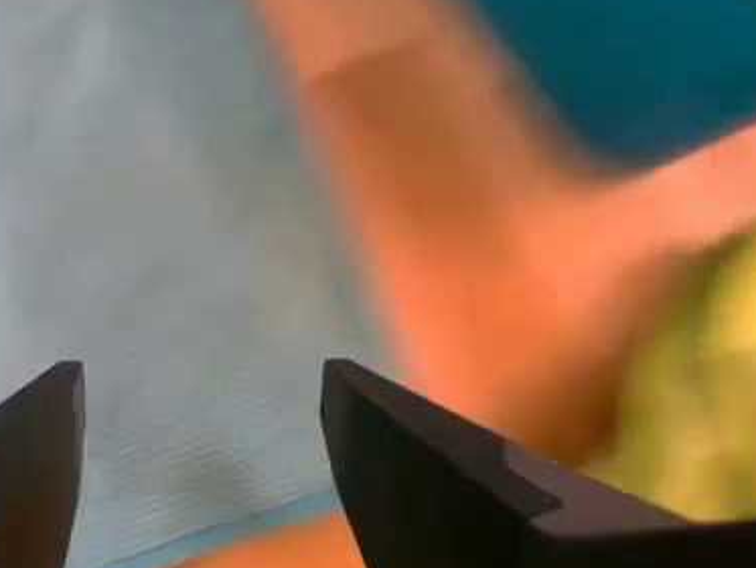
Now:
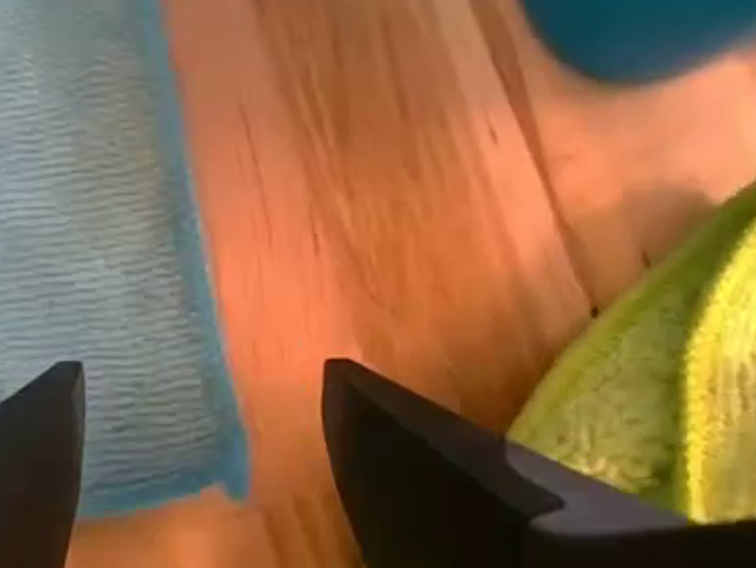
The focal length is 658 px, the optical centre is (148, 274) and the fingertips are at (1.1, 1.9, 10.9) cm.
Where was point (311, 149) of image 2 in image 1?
[402, 245]
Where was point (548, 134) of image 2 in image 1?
[564, 222]
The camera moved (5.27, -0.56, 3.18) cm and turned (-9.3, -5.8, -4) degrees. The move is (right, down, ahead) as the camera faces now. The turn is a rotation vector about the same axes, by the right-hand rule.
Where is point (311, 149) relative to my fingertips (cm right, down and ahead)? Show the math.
Match in image 1: (402, 245)
Lens distortion: small
With the camera's turn undone = (402, 245) rotated by (9.3, 5.8, 4) degrees = (493, 154)
Disparity in x = 493 - 311 = 182 px
Pixels from centre = 493 - 148 = 345 px
Depth = (focal length * move right - pixels from centre * move ahead) / disparity = (658 * 5.27 - 345 * 3.18) / 182 = (3467.66 - 1097.1) / 182 = 2370.56 / 182 = 13.0 cm
Right of the camera = (x - centre x) * depth / focal length = (311 - 148) * 13.0 / 658 = 3.2 cm
Down from the camera = (y - centre y) * depth / focal length = (149 - 274) * 13.0 / 658 = -2.5 cm
Offset = (right, down, depth) - fingertips = (3.2, -2.5, 13.0) - (1.1, 1.9, 10.9) = (2.1, -4.4, 2.1) cm
Between the fingers? no
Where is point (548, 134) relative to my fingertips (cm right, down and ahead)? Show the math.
Match in image 1: (564, 222)
Lens distortion: small
With the camera's turn undone = (564, 222) rotated by (9.3, 5.8, 4) degrees = (683, 139)
Disparity in x = 683 - 548 = 135 px
Pixels from centre = 683 - 148 = 535 px
Depth = (focal length * move right - pixels from centre * move ahead) / disparity = (658 * 5.27 - 535 * 3.18) / 135 = (3467.66 - 1701.3) / 135 = 1766.36 / 135 = 13.1 cm
Right of the camera = (x - centre x) * depth / focal length = (548 - 148) * 13.1 / 658 = 8.0 cm
Down from the camera = (y - centre y) * depth / focal length = (134 - 274) * 13.1 / 658 = -2.8 cm
Offset = (right, down, depth) - fingertips = (8.0, -2.8, 13.1) - (1.1, 1.9, 10.9) = (6.9, -4.7, 2.2) cm
Between the fingers? no
